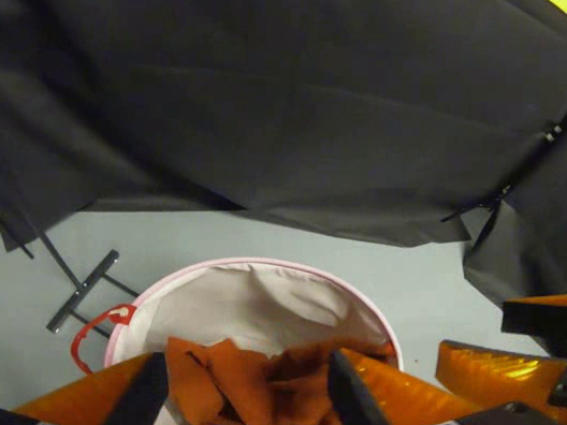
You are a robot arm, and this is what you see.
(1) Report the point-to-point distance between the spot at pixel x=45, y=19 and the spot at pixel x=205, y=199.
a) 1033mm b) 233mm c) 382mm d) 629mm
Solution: d
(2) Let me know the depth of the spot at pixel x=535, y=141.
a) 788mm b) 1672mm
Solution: a
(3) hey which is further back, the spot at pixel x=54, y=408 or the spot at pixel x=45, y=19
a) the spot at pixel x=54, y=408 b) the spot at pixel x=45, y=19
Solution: b
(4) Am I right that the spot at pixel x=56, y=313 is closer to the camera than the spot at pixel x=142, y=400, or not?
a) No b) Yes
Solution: a
